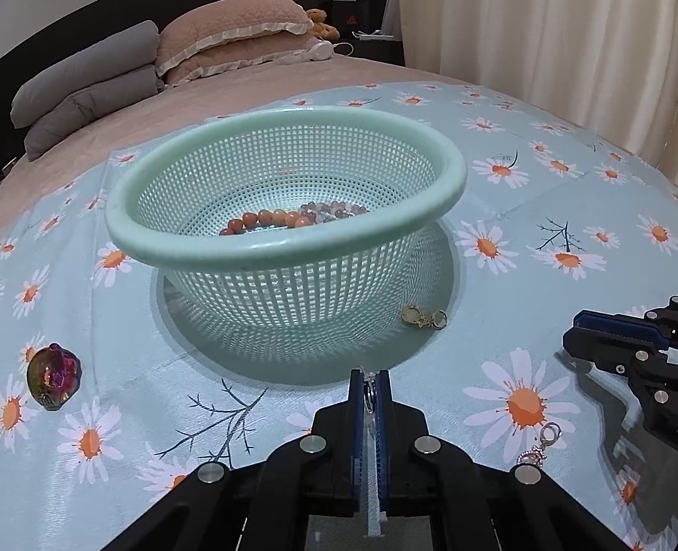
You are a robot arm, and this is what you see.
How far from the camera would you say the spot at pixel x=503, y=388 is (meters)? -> 0.146 m
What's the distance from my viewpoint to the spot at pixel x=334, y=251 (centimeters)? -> 10.6 cm
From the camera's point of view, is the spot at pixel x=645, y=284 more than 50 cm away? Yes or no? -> No
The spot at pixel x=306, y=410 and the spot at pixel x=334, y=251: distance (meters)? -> 0.084 m
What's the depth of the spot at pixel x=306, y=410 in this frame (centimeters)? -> 14.7 cm
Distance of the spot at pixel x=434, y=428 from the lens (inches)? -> 5.3 in
